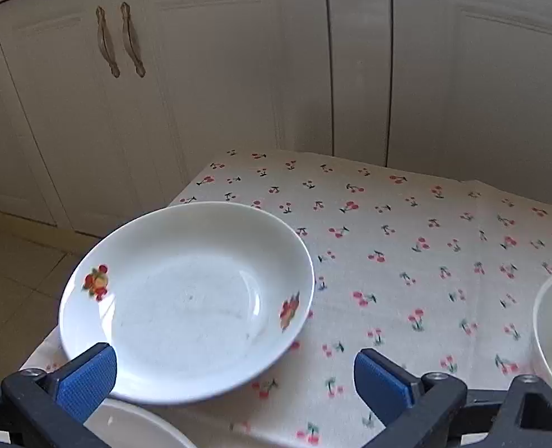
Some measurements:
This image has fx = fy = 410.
Input: whats closer to the camera the point at (x=5, y=138) or the point at (x=303, y=333)
Output: point at (x=303, y=333)
Input: whats closer to the camera the point at (x=386, y=385) or the point at (x=268, y=306)
Output: point at (x=386, y=385)
Input: whats closer to the camera the point at (x=446, y=33) or the point at (x=258, y=220)
Output: point at (x=258, y=220)
Input: Calculate the distance from the point at (x=386, y=385) to the point at (x=446, y=33). I need it in cm. Number only.
Output: 51.6
